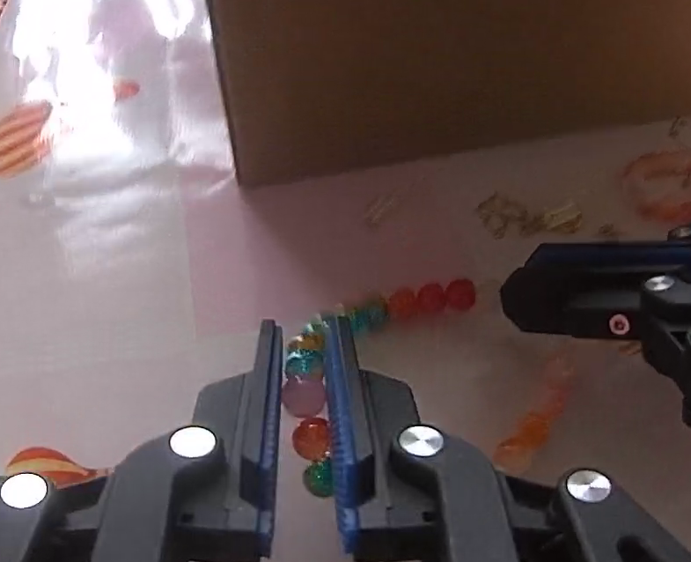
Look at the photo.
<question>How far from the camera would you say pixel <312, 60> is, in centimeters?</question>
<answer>Depth: 17.1 centimeters.</answer>
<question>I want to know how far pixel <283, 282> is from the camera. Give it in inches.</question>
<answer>Roughly 7.4 inches from the viewpoint.</answer>
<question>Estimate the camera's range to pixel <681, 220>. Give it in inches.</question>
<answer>Depth: 8.1 inches.</answer>
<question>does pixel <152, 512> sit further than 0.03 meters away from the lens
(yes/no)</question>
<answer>Yes</answer>
